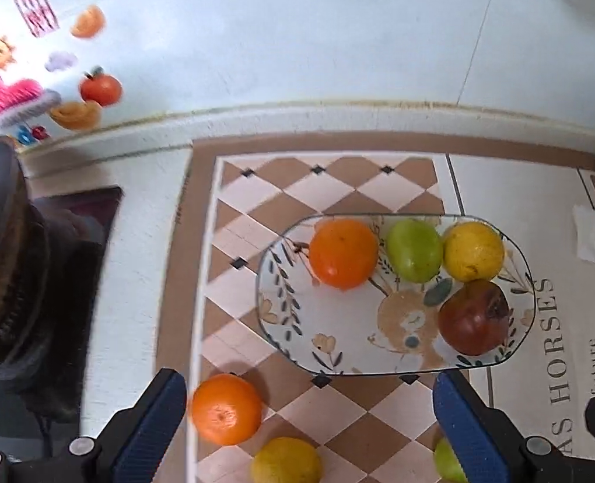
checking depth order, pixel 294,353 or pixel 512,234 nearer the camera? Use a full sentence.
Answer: Between pixel 294,353 and pixel 512,234, the lens is nearest to pixel 294,353.
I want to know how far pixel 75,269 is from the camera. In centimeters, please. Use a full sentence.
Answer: Looking through the camera, pixel 75,269 is about 38.2 cm away.
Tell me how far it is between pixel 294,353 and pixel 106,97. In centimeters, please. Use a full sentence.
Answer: The straight-line distance between pixel 294,353 and pixel 106,97 is 38.5 cm.
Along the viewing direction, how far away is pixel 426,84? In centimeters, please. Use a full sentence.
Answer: The estimated depth of pixel 426,84 from the camera is 38.4 cm.
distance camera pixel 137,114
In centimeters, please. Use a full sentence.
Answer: The z-distance from the camera to pixel 137,114 is 42.2 cm.
